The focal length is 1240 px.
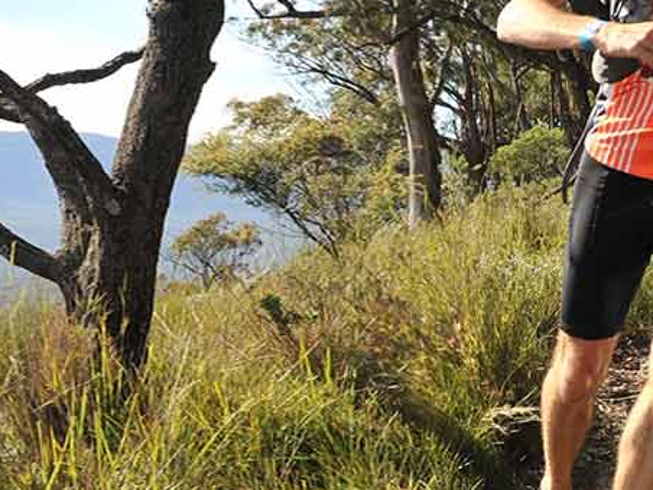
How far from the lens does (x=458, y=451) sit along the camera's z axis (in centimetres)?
402

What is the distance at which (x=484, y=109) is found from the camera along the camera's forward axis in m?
28.3

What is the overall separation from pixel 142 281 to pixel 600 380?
203 cm

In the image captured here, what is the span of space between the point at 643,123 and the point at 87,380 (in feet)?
5.97

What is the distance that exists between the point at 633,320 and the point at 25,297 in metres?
2.51

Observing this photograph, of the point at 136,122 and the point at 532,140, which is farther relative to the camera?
the point at 532,140

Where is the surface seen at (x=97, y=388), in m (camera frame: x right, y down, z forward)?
(-0.72, 0.45, 3.85)

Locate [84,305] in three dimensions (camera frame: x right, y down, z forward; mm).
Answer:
(-901, 227, 4533)

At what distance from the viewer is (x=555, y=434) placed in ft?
10.7

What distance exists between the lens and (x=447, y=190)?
12.9m

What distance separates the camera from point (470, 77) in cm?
2397

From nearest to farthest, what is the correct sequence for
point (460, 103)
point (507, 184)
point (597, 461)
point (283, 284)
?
point (597, 461)
point (283, 284)
point (507, 184)
point (460, 103)

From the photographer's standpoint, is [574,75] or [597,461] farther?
[574,75]

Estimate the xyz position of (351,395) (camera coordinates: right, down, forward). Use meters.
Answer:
(0.07, 0.47, 3.93)

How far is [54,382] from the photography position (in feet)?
11.4

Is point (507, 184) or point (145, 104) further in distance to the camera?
point (507, 184)

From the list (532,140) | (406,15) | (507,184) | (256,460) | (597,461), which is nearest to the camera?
(256,460)

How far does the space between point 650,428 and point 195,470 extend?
1078 mm

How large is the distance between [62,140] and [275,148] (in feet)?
88.8

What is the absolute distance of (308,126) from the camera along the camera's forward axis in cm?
3141

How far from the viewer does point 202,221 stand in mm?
33394

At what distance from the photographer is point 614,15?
306 centimetres

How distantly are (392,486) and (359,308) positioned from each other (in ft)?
5.41
